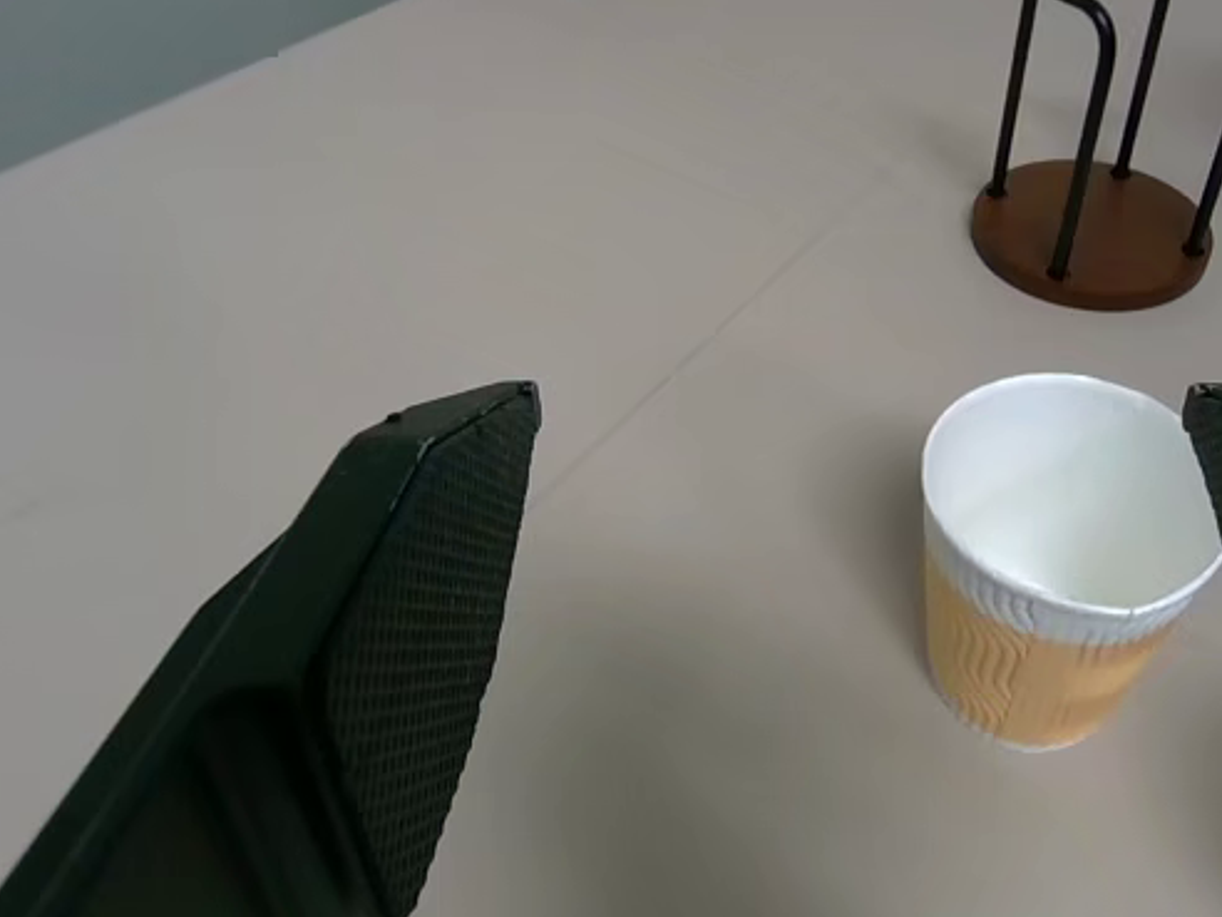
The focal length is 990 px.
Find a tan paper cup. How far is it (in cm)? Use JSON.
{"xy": [1044, 615], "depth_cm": 21.0}
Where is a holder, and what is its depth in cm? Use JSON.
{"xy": [1128, 247], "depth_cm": 40.3}
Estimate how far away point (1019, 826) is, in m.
0.24
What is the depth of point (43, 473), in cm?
33.4
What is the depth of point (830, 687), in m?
0.28
